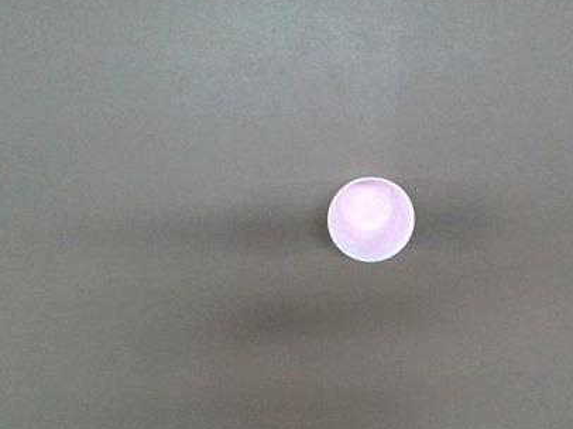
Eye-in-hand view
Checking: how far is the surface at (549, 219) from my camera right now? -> 0.552 m.
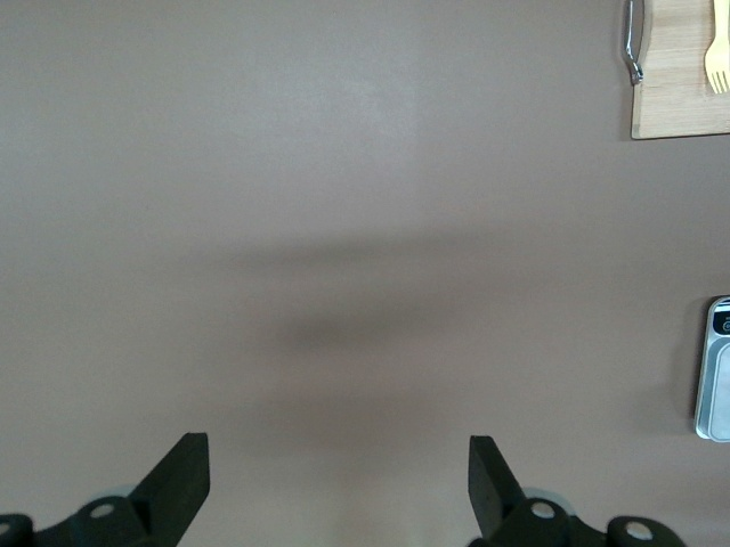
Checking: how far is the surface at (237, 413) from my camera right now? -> 0.584 m.
